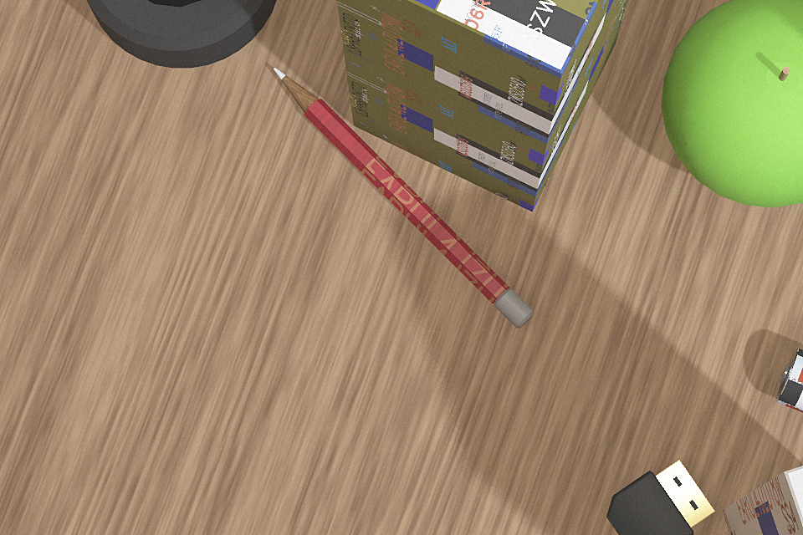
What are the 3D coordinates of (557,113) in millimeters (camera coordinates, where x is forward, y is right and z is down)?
(826, 49, -48)

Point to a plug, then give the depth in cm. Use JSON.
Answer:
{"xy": [659, 504], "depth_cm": 94.4}

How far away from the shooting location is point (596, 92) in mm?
979

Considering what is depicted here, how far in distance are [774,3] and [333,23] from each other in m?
0.167

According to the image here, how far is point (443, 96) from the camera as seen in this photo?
856 mm

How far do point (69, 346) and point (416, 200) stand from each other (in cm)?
13.7

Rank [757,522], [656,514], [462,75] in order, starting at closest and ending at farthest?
[462,75] < [757,522] < [656,514]

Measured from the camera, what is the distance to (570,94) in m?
0.844

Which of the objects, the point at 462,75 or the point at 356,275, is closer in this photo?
the point at 462,75

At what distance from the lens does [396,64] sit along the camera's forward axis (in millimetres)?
845

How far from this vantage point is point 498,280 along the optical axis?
96.1cm

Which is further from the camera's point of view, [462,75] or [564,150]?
[564,150]

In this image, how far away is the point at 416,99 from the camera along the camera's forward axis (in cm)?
88.0

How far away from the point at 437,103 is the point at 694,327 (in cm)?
15.4

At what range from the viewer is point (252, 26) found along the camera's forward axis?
37.96 inches

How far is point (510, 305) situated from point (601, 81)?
0.092m

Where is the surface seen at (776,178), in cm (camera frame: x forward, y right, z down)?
(91.7, 13.0, -3.1)

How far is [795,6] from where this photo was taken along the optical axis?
3.025 ft
